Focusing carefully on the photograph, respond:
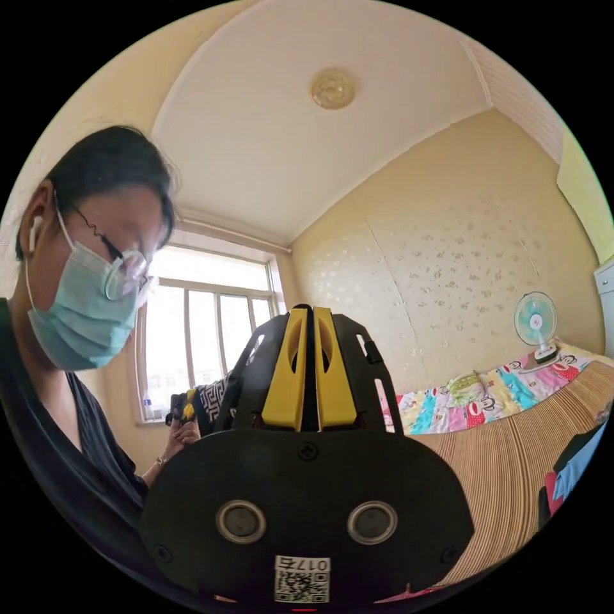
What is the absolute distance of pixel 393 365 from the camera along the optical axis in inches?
77.41

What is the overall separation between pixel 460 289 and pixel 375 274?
39.66 inches

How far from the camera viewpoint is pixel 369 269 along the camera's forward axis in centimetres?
214.3

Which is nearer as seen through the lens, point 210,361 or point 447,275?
point 447,275

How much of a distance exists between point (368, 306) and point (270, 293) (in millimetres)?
1800

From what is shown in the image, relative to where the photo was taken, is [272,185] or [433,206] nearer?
[433,206]

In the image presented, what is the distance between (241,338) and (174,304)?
3.526 feet

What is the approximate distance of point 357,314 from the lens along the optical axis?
7.565 feet

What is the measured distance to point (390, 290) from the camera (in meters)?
1.96

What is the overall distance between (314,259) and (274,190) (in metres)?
1.26

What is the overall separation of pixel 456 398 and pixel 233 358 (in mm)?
2593

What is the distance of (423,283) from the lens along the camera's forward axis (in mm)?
1663

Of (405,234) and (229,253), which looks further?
(229,253)

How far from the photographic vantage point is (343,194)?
7.793ft

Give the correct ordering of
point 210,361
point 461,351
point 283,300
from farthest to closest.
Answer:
point 283,300, point 210,361, point 461,351

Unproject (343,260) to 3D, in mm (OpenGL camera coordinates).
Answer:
(490, 766, -2455)

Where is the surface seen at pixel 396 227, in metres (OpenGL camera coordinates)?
(1.025, 1.019, -1.816)

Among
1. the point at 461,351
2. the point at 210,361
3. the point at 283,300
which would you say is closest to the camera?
the point at 461,351

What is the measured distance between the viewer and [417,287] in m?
1.71

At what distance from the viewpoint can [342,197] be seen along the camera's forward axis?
2.39 metres

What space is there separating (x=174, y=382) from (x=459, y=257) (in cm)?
336.5

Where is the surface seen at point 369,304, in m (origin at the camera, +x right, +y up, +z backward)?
(0.763, 0.127, -2.180)

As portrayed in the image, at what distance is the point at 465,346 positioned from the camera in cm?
135.9
